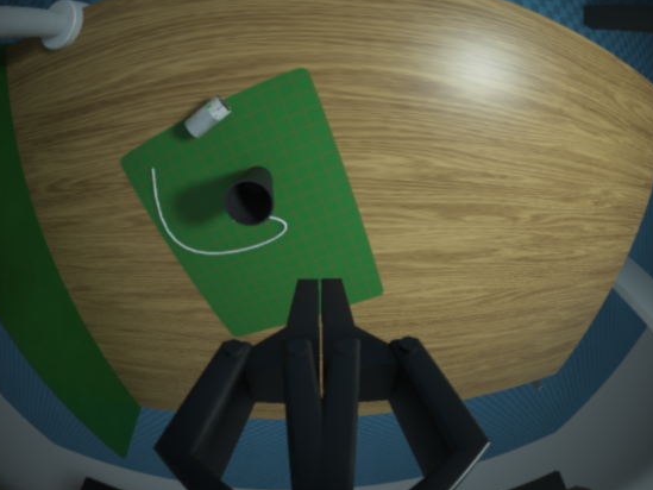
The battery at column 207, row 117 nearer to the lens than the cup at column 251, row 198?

yes

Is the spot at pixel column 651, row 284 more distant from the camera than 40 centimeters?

yes

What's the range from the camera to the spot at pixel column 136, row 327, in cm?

Its depth is about 60.2 centimeters.

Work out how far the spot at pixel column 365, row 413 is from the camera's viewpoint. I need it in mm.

Close to 854 millimeters.

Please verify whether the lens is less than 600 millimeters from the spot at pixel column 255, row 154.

yes

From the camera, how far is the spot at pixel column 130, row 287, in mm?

The depth is 541 millimeters.

